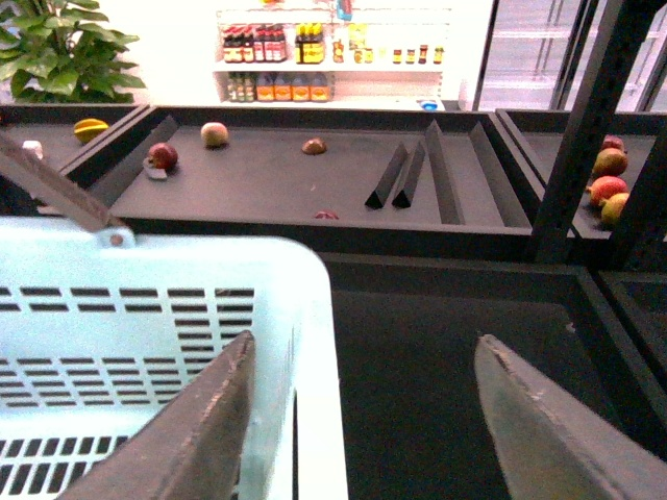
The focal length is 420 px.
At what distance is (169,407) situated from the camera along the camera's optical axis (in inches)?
2.76

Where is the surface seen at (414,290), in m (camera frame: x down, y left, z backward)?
(0.064, -0.147, -0.759)

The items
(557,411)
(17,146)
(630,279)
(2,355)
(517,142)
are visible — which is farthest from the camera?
(517,142)

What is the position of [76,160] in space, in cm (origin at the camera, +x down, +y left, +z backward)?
(-25.0, 68.4, -109.4)

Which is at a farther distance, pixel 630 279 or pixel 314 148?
pixel 314 148

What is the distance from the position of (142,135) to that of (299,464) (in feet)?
4.640

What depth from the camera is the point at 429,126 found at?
4.612 ft

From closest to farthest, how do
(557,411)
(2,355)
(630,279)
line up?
(557,411)
(2,355)
(630,279)

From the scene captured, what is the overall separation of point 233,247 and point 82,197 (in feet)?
0.280

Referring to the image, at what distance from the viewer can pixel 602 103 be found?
578mm

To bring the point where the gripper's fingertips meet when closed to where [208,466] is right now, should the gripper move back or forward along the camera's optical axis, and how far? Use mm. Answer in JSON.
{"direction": "back", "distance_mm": 28}

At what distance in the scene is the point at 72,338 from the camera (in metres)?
0.287

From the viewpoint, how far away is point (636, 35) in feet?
1.731

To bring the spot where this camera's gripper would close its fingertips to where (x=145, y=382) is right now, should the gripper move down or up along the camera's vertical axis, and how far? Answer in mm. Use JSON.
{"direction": "down", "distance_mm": 79}

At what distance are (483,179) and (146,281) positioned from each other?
1.037 metres

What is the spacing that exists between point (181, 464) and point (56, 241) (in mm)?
223

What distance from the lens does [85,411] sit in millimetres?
348

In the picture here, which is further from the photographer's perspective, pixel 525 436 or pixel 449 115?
pixel 449 115

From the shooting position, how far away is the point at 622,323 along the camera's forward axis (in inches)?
25.08

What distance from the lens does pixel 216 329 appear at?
288mm

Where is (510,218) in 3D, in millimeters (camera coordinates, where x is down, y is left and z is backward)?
(-84, -400, -939)

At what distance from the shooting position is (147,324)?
28.2 centimetres

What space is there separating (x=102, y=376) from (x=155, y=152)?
99.7 cm

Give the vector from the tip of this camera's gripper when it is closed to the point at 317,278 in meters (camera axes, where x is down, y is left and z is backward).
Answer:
(-0.009, 0.018, -0.143)

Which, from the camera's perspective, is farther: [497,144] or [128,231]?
[497,144]

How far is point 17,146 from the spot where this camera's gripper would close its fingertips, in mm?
207
